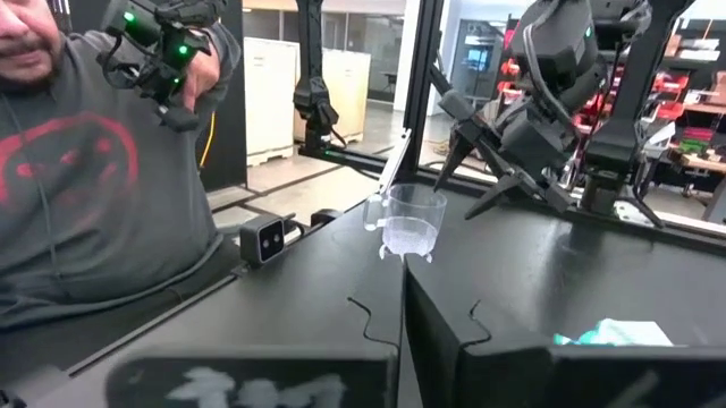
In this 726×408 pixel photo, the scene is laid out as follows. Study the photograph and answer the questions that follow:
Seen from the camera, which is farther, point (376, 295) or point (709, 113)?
point (709, 113)

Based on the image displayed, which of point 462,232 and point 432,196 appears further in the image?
point 462,232

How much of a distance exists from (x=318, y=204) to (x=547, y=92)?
2.19 meters

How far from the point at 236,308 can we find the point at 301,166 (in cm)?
296.2

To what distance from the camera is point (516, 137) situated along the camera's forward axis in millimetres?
350

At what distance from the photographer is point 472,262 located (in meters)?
0.47

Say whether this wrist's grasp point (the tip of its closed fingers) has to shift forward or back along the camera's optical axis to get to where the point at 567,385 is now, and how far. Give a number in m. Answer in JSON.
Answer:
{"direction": "back", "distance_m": 0.074}

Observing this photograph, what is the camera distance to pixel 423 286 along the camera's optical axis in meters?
0.08

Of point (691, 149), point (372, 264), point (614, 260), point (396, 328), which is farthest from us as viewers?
point (691, 149)

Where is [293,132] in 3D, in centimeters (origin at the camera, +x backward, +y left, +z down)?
(-332.8, 64.2, -65.7)

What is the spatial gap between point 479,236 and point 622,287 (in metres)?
0.18

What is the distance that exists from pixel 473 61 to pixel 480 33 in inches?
11.57

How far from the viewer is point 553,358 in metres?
0.04

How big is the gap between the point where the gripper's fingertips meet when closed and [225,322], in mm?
269

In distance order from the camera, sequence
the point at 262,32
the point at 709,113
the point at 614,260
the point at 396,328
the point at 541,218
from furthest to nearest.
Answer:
the point at 262,32
the point at 709,113
the point at 541,218
the point at 614,260
the point at 396,328

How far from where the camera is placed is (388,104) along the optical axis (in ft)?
14.54

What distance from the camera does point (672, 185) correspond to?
3.06m

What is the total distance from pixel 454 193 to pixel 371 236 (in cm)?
23.9

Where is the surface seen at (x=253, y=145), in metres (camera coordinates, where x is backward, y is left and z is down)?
(-3.006, 0.906, -0.483)

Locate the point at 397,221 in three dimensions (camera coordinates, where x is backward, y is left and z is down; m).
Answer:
(-0.412, -0.037, 0.019)

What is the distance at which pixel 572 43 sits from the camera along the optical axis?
31.1 centimetres

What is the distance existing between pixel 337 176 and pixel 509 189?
269.9 cm

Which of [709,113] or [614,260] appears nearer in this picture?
[614,260]

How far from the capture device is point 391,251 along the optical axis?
1.437ft

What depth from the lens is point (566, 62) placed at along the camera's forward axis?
323mm

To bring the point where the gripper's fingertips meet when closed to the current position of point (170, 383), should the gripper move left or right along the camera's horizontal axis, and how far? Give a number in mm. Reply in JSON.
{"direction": "left", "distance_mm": 30}

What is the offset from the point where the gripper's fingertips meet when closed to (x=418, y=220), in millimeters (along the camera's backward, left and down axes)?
(-302, -50, -1)
